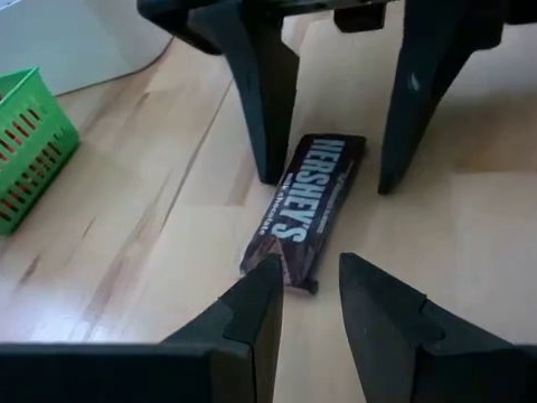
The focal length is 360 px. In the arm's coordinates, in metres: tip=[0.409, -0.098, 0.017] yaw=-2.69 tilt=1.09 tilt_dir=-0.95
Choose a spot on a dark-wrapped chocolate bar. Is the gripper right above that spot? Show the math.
Dark-wrapped chocolate bar: pixel (316, 183)
Where the gripper would land: (329, 301)
Offset right in the image ≈ 0.001 m
Offset up in the image ≈ 0.050 m
Image right, in the arm's axes = (cos(yaw), sin(yaw)) = (cos(-2.69), sin(-2.69)) = (-0.900, -0.436)
Image up, in the arm's axes = (-sin(yaw), cos(yaw)) = (0.436, -0.900)
Move = offset right × image right + offset up × image up = 0.001 × (-0.900, -0.436) + 0.050 × (0.436, -0.900) = (0.021, -0.045) m
New position = tip + move = (0.409, -0.098) + (0.021, -0.045) = (0.430, -0.143) m
Length of the move = √(0.021² + (-0.045)²) = 0.050 m
Lined up (within 0.02 m)? 0.050 ≥ 0.02, so no
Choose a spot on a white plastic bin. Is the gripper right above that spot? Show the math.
White plastic bin: pixel (87, 39)
Where the gripper would land: (329, 301)
Offset right in the image ≈ -0.166 m
Offset up in the image ≈ 0.235 m
Image right, in the arm's axes = (cos(yaw), sin(yaw)) = (cos(-2.69), sin(-2.69)) = (-0.900, -0.436)
Image up, in the arm's axes = (-sin(yaw), cos(yaw)) = (0.436, -0.900)
Move = offset right × image right + offset up × image up = -0.166 × (-0.900, -0.436) + 0.235 × (0.436, -0.900) = (0.252, -0.139) m
New position = tip + move = (0.409, -0.098) + (0.252, -0.139) = (0.661, -0.237) m
Length of the move = √(0.252² + (-0.139)²) = 0.288 m
Lined up (within 0.02 m)? 0.288 ≥ 0.02, so no
